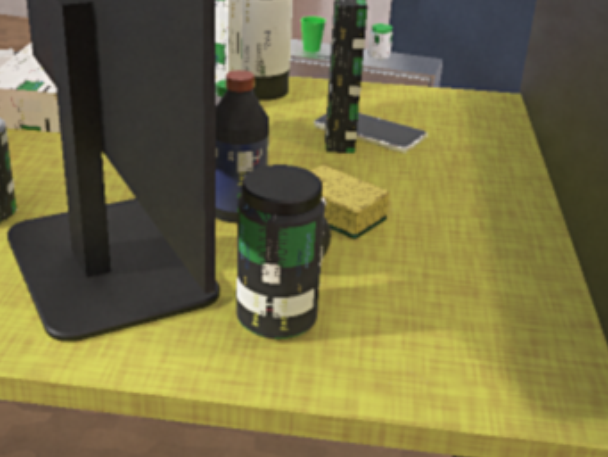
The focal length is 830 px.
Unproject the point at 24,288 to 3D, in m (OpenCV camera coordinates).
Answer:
(-0.273, 0.058, 0.807)

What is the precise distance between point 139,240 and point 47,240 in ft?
0.317

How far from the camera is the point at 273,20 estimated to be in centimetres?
119.0

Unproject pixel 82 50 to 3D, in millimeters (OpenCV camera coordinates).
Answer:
(-189, -151, 700)

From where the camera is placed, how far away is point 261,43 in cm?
120.3

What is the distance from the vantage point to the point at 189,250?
589 mm

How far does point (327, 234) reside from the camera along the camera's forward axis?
0.837m

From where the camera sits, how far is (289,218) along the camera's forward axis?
0.694 metres

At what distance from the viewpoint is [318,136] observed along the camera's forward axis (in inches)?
45.18

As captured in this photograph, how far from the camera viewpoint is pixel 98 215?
0.784 meters

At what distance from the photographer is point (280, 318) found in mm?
741

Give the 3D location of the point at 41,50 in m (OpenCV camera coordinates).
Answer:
(-0.294, -0.199, 0.919)

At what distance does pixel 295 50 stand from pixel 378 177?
1617 millimetres

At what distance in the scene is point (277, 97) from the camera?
1256 mm
